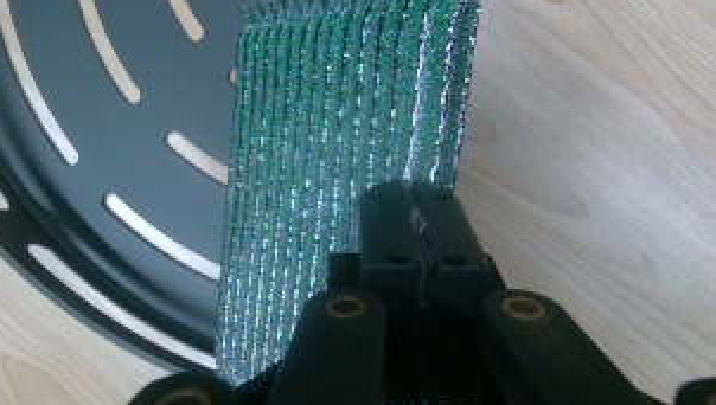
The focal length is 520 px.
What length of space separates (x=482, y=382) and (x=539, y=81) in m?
0.175

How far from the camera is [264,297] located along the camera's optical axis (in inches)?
6.53

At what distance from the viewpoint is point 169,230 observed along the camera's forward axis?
0.229 meters

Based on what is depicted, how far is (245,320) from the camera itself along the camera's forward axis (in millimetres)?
172

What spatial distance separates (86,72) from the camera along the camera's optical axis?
23.4 cm

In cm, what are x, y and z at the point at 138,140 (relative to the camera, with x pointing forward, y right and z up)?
(23.1, -9.9, 2.8)

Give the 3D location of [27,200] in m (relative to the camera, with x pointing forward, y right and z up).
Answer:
(0.232, -0.151, 0.001)

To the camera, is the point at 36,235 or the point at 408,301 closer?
the point at 408,301

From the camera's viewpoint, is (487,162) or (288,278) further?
(487,162)

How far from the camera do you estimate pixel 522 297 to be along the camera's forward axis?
0.075m

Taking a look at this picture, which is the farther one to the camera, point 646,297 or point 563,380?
point 646,297

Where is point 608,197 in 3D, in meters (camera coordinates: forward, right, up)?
(0.217, 0.105, 0.002)

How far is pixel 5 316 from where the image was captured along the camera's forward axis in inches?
9.22

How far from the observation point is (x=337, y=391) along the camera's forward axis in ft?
0.187

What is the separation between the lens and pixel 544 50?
0.723 ft

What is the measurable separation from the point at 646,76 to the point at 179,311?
0.225 meters

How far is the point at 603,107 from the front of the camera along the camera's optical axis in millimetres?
218

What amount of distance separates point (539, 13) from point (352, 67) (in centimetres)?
13.0

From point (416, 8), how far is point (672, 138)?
16.1cm

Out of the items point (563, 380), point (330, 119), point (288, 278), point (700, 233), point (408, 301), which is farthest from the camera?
point (700, 233)

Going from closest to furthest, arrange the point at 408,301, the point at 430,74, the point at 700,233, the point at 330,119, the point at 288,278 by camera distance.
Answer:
1. the point at 408,301
2. the point at 430,74
3. the point at 330,119
4. the point at 288,278
5. the point at 700,233

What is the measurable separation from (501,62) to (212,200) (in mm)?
139
